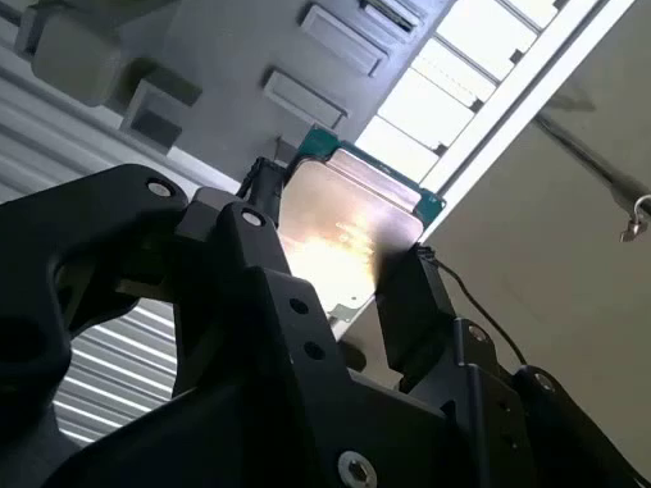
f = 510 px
> Depth check: is the spot at column 355, row 191 in front of the spot at column 180, row 423 from the camera's point of view?
No.
> From the camera's point of view, is the spot at column 490, row 32 or the spot at column 578, row 369 farther away? Use a full sentence.
In terms of distance to the camera, between the spot at column 578, row 369 and the spot at column 490, row 32 the larger belongs to the spot at column 578, row 369.
> Kindly provide the distance between the spot at column 355, row 191 and the spot at column 490, row 32. In meters, please. Round it. Use a full sentence.
Measured point to point, the spot at column 355, row 191 and the spot at column 490, row 32 are 0.25 m apart.
> Check whether the distance from the camera to the spot at column 623, row 138 is below 0.8 m.
No.
